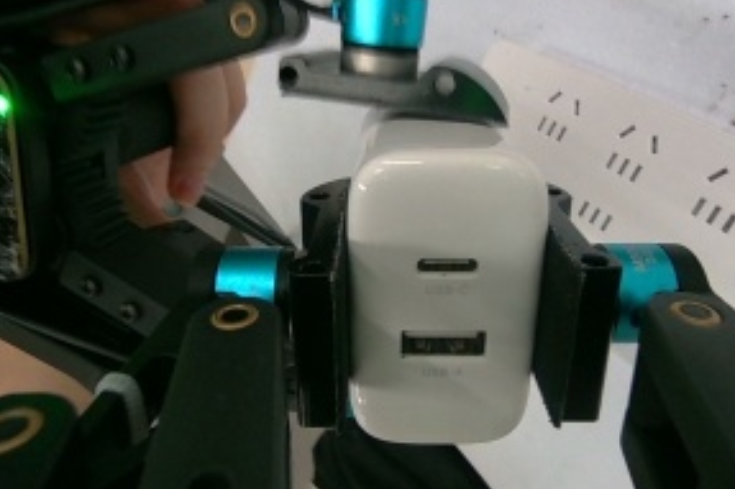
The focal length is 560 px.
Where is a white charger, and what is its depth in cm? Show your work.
Location: (446, 198)
Opposite edges: (352, 280), (539, 280)
Span in the image = 539 - 352 = 187 px
Physical span ≈ 2.9 cm
Depth = focal length * physical span / span in the image = 560 * 2.9 / 187 = 8.7 cm
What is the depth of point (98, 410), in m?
0.062
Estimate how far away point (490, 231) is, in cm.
8.4
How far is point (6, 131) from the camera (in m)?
0.111
